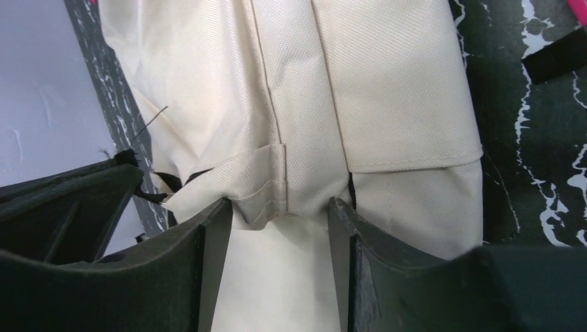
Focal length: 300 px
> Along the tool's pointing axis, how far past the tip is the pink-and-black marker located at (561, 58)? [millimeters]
Approximately 20 millimeters.
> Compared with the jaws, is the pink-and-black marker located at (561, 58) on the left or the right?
Right, that's it.
